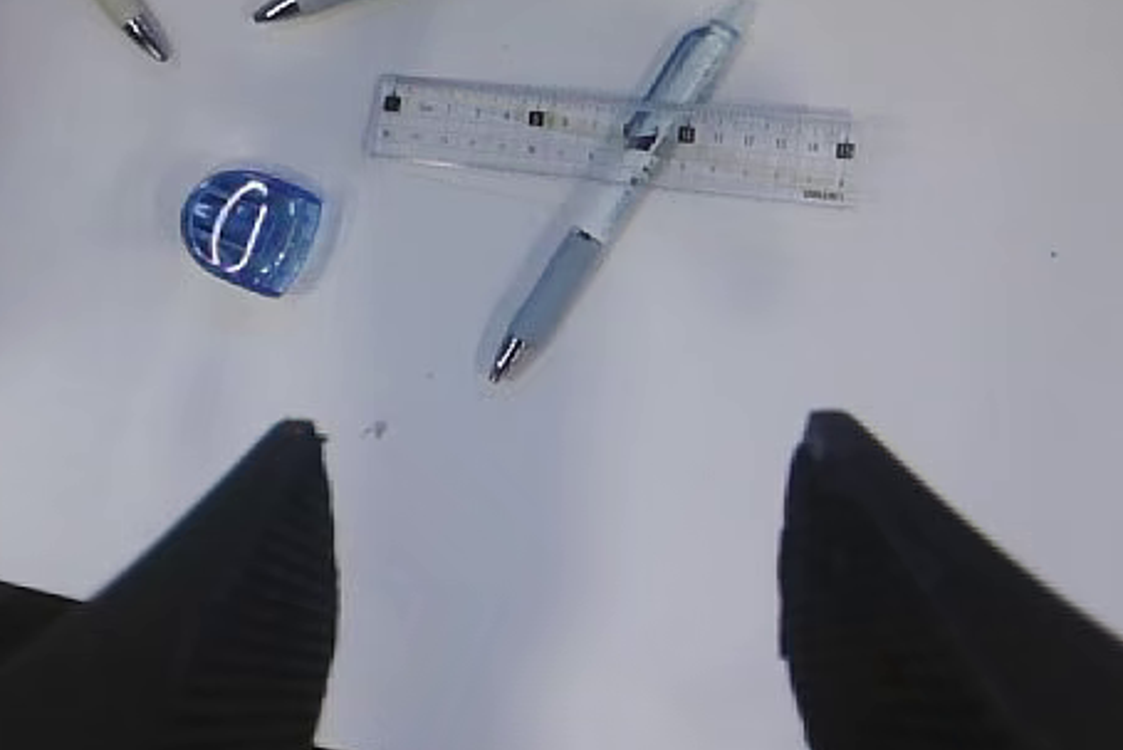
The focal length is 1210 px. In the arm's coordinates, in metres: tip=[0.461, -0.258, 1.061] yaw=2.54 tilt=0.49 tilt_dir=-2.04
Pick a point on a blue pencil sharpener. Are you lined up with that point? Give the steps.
Blue pencil sharpener: pixel (251, 224)
Going straight down, the gripper lands at: (591, 323)
Gap right in the picture ≈ -0.107 m
Gap up in the picture ≈ 0.032 m
Picture right, in the arm's axes = (cos(yaw), sin(yaw)) = (cos(2.54), sin(2.54)) = (-0.824, 0.566)
Picture up, in the arm's axes = (-sin(yaw), cos(yaw)) = (-0.566, -0.824)
Move = gap right · picture right + gap up · picture up = -0.107 · (-0.824, 0.566) + 0.032 · (-0.566, -0.824) = (0.070, -0.087) m
Target = tip + move = (0.461, -0.258) + (0.070, -0.087) = (0.531, -0.345) m
Length of the move = √(0.070² + (-0.087)²) = 0.112 m
Lined up (within 0.02 m)? 0.112 ≥ 0.02, so no
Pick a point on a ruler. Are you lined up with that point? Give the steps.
Ruler: pixel (772, 154)
Going straight down, the gripper lands at: (591, 323)
Gap right in the picture ≈ 0.058 m
Gap up in the picture ≈ 0.055 m
Picture right, in the arm's axes = (cos(yaw), sin(yaw)) = (cos(2.54), sin(2.54)) = (-0.824, 0.566)
Picture up, in the arm's axes = (-sin(yaw), cos(yaw)) = (-0.566, -0.824)
Move = gap right · picture right + gap up · picture up = 0.058 · (-0.824, 0.566) + 0.055 · (-0.566, -0.824) = (-0.079, -0.012) m
Target = tip + move = (0.461, -0.258) + (-0.079, -0.012) = (0.382, -0.270) m
Length of the move = √((-0.079)² + (-0.012)²) = 0.080 m
Lined up (within 0.02 m)? 0.080 ≥ 0.02, so no
